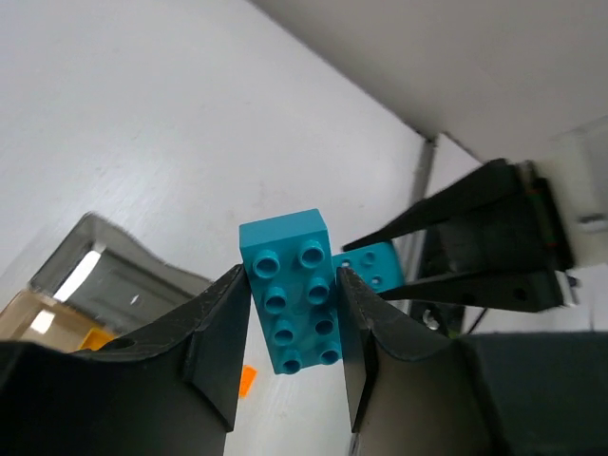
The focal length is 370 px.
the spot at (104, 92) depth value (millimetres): 436
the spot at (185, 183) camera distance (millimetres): 453
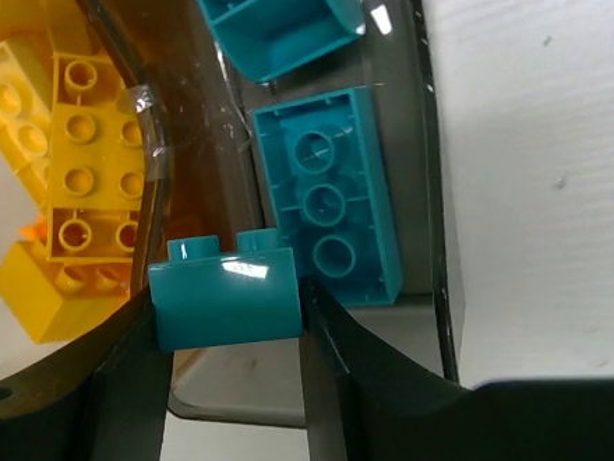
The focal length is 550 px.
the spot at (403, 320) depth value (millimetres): 192
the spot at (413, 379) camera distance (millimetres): 82
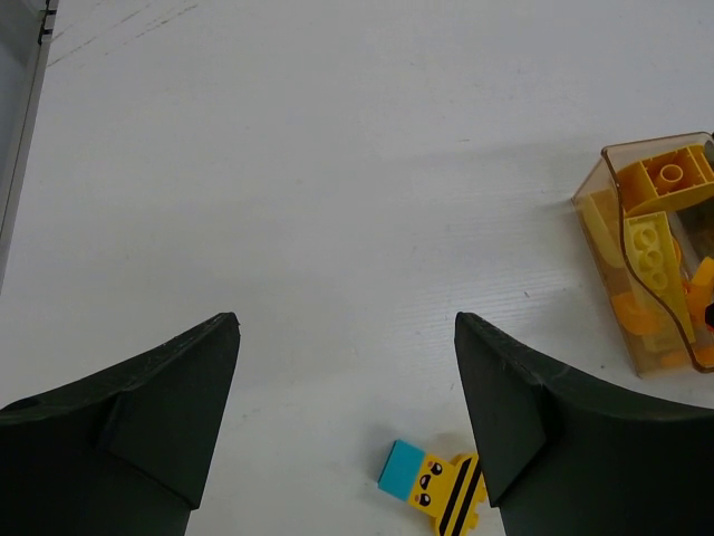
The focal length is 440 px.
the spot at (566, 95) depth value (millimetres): 401
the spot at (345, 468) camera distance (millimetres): 296
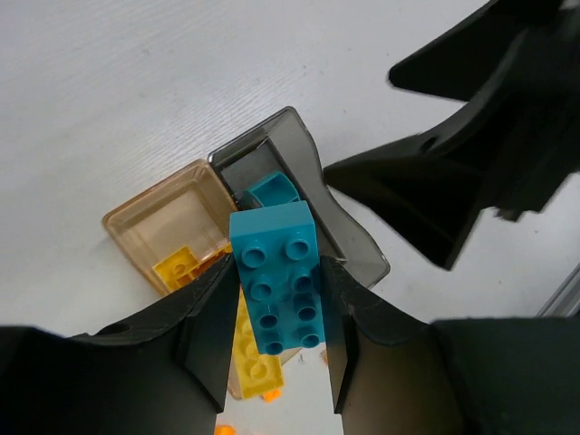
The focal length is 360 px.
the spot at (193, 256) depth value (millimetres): 281
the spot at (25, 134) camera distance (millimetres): 265
